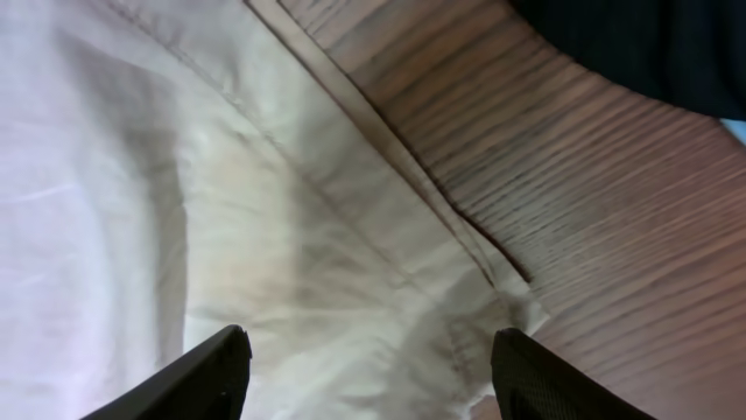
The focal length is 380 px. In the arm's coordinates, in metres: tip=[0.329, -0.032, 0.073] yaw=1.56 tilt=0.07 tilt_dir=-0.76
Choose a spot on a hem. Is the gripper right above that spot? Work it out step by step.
Hem: pixel (399, 167)
Spot straight below the gripper: (379, 202)
Offset right in the image ≈ 0.008 m
Offset up in the image ≈ 0.017 m
Image right, in the arm's axes = (cos(yaw), sin(yaw)) = (cos(1.56), sin(1.56)) = (0.011, 1.000)
Image up, in the arm's axes = (-sin(yaw), cos(yaw)) = (-1.000, 0.011)
Move = offset right × image right + offset up × image up = 0.008 × (0.011, 1.000) + 0.017 × (-1.000, 0.011) = (-0.017, 0.008) m
Goal = tip + move = (0.329, -0.032) + (-0.017, 0.008) = (0.312, -0.024) m
Distance to move = √((-0.017)² + 0.008²) = 0.019 m
Lined up (within 0.02 m)? 0.019 < 0.02, so yes
